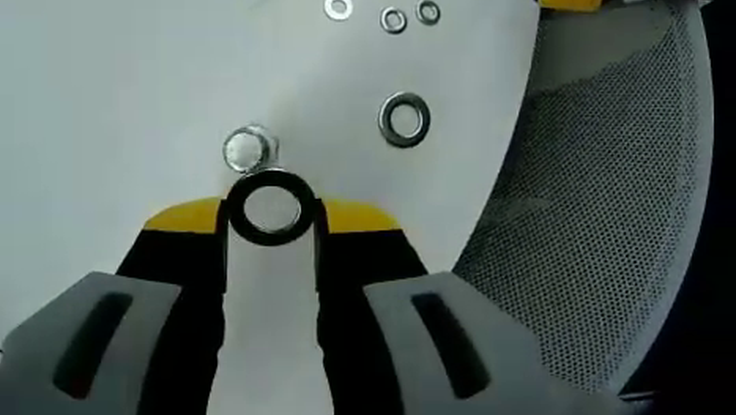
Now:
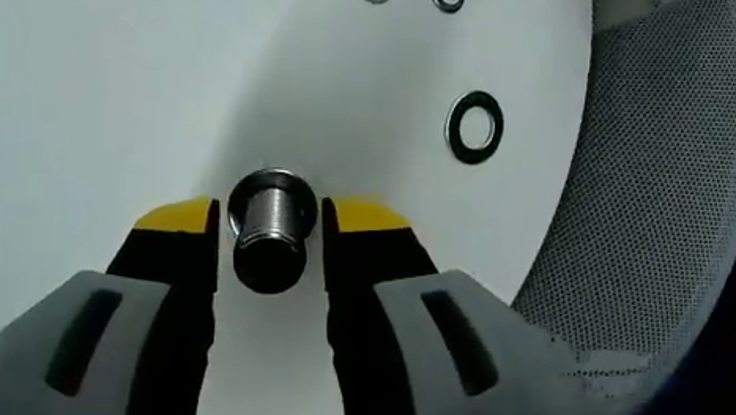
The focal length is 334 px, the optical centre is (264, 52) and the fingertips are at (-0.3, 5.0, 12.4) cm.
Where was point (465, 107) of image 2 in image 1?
[397, 103]
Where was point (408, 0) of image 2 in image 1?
[361, 22]
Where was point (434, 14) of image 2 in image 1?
[380, 34]
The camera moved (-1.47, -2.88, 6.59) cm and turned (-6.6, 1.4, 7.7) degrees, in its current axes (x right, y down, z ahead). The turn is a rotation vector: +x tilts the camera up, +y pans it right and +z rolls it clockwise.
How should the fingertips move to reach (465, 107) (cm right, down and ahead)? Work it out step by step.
Same point in image 1: (397, 103)
Lens distortion: too large to triangulate
Estimated depth ≈ 14.1 cm
Right of the camera ≈ 9.9 cm
Down from the camera ≈ 2.7 cm
Offset = (right, down, depth) - fingertips = (9.9, 2.7, 14.1) - (-0.3, 5.0, 12.4) = (10.2, -2.3, 1.7) cm
Would closing now pinch that exact spot? no
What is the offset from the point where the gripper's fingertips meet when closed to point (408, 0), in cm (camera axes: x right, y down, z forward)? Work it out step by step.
Same point in image 1: (361, 22)
Lens distortion: too large to triangulate
Estimated depth ≈ 15.1 cm
Right of the camera ≈ 7.0 cm
Down from the camera ≈ -2.5 cm
Offset = (right, down, depth) - fingertips = (7.0, -2.5, 15.1) - (-0.3, 5.0, 12.4) = (7.3, -7.5, 2.7) cm
Would closing now pinch that exact spot? no
